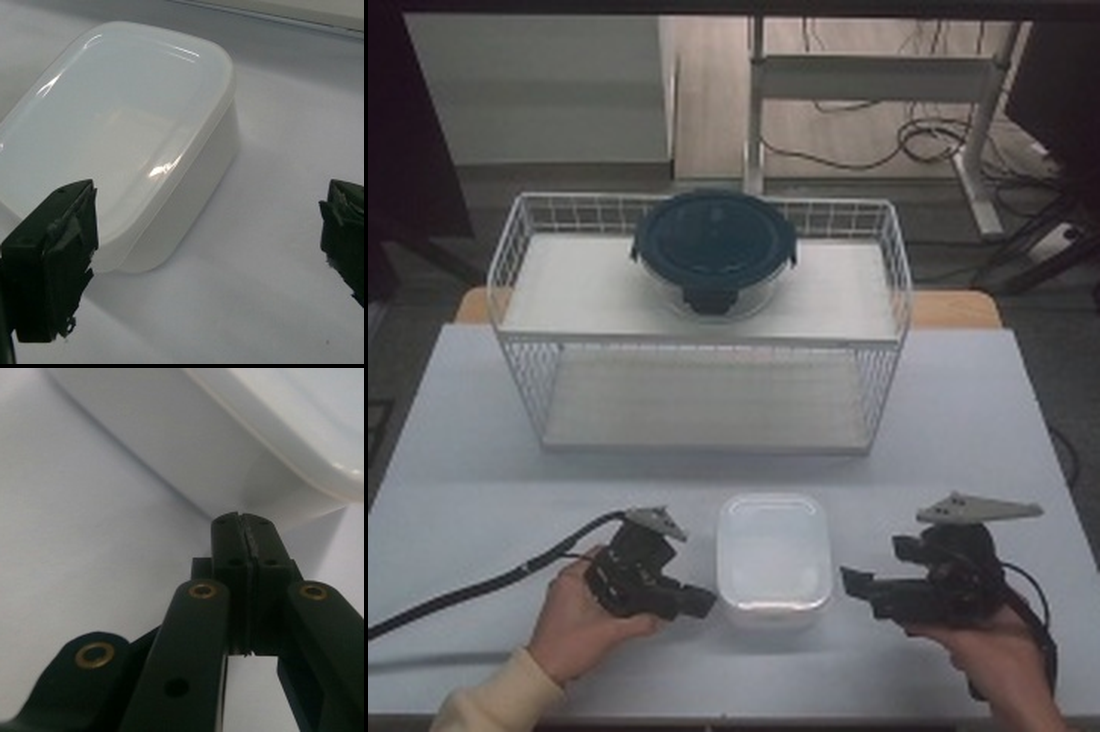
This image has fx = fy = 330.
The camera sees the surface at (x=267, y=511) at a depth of 101 mm.
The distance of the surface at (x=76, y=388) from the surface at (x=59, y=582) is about 67 mm.
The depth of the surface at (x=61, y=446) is 121 mm.
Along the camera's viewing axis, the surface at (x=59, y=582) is 110 mm out.
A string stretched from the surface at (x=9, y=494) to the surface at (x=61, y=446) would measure 24 mm.
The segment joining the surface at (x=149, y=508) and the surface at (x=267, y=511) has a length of 46 mm.
